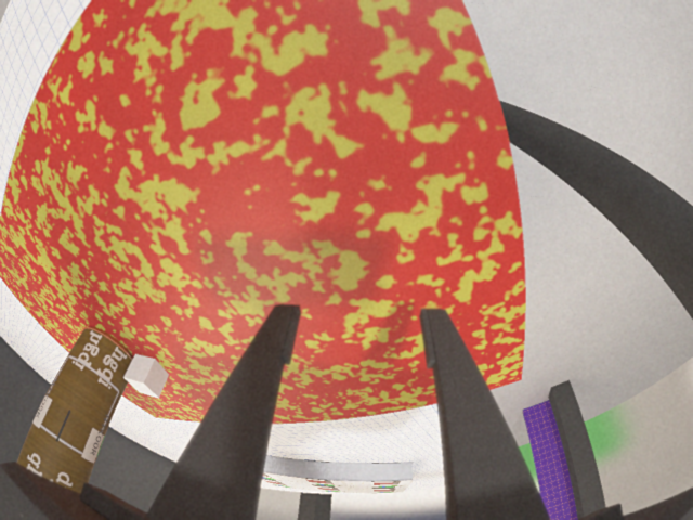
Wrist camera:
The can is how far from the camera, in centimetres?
Measured from the camera, the can is 10.8 cm away.
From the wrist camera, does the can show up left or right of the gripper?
Relative to the gripper, the can is on the left.
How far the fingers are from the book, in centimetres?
The Euclidean distance from the gripper fingertips to the book is 32.7 cm.
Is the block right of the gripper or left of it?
To grasp the block, the jaws have to slide left.
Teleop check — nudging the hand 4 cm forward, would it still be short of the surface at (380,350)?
No
